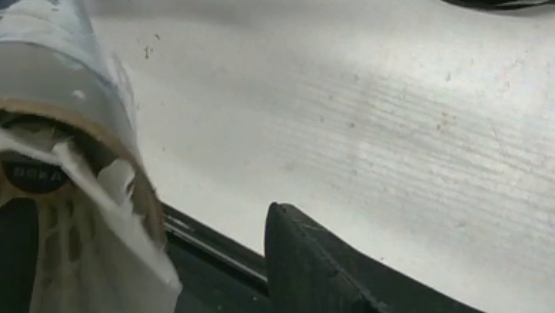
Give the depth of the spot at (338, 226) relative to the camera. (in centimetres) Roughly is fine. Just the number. 39
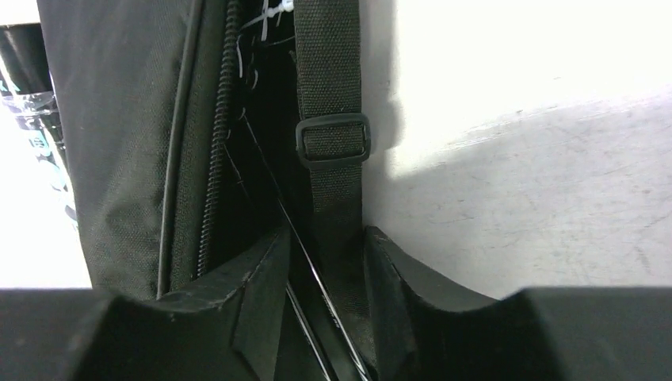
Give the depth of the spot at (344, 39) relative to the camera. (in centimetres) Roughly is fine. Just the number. 10
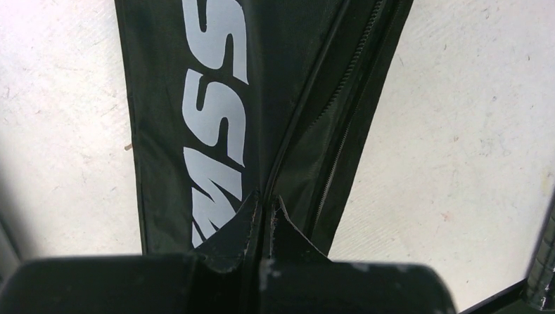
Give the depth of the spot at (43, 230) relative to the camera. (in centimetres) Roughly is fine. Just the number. 26
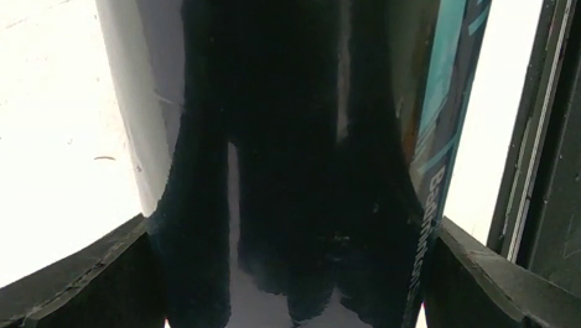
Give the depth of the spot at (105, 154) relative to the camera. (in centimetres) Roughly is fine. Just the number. 25
